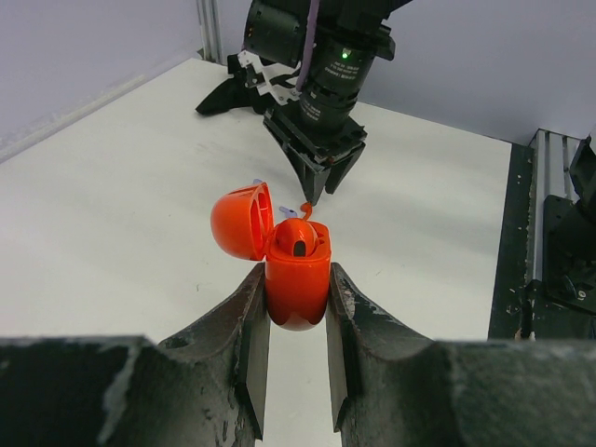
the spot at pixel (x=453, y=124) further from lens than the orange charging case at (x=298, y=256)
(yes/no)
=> yes
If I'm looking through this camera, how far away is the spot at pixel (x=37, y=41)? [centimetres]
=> 53.5 centimetres
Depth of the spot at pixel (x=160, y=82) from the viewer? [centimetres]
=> 73.5 centimetres
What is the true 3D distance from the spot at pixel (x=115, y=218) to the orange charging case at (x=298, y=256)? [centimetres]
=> 44.1 centimetres
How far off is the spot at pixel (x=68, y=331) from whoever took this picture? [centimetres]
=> 36.2 centimetres
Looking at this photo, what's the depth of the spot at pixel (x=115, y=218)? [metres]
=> 0.472 metres
